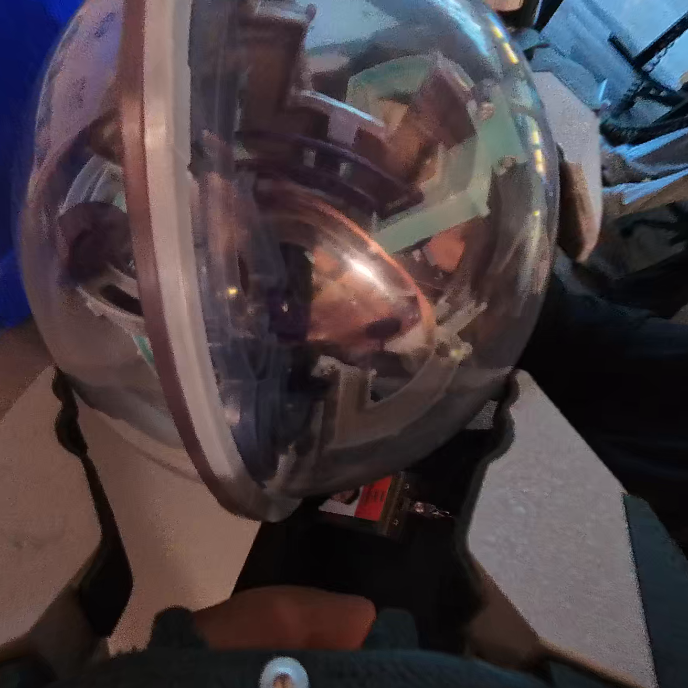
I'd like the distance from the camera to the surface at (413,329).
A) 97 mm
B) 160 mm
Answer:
A
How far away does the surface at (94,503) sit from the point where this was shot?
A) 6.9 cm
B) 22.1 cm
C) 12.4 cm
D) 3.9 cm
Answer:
A
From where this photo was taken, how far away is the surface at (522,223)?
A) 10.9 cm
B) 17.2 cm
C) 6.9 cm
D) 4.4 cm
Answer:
A
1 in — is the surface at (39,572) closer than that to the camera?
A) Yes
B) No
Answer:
B
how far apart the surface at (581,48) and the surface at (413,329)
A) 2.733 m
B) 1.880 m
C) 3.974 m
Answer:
C
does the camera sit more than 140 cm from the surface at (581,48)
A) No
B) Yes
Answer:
B
